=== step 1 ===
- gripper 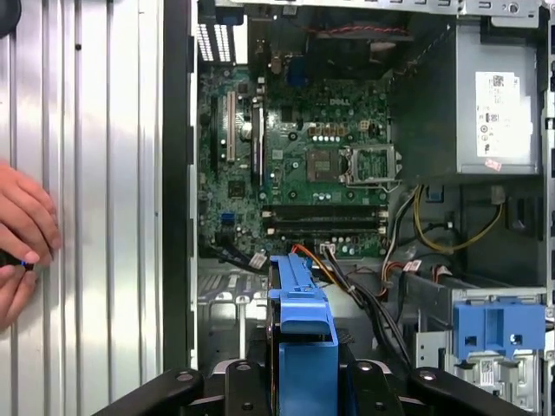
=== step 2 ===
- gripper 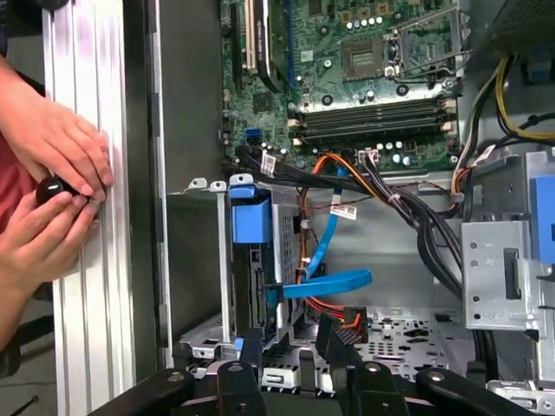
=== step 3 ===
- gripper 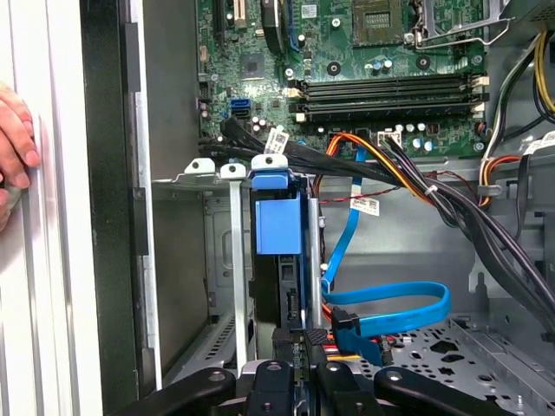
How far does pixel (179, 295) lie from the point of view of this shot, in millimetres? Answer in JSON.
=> {"estimate_mm": 240}
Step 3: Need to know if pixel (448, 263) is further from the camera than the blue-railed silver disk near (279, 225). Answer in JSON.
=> {"estimate": true}
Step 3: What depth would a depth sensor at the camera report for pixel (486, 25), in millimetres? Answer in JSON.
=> {"estimate_mm": 266}
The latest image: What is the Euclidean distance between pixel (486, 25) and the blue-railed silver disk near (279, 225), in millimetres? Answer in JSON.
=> {"estimate_mm": 245}
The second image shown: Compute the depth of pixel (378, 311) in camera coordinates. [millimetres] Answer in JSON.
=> {"estimate_mm": 365}
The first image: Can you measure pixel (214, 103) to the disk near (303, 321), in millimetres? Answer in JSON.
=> {"estimate_mm": 358}
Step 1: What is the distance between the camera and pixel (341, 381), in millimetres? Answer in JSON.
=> {"estimate_mm": 125}
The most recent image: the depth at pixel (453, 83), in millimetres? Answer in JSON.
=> {"estimate_mm": 279}
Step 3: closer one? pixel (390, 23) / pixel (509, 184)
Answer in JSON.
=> {"estimate": "pixel (509, 184)"}
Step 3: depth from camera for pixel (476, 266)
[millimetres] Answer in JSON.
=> {"estimate_mm": 251}
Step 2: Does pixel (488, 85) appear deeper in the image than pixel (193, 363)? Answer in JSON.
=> {"estimate": true}
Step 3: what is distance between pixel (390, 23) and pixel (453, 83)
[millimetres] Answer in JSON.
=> {"estimate_mm": 74}
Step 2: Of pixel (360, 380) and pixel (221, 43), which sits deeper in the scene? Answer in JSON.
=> {"estimate": "pixel (221, 43)"}
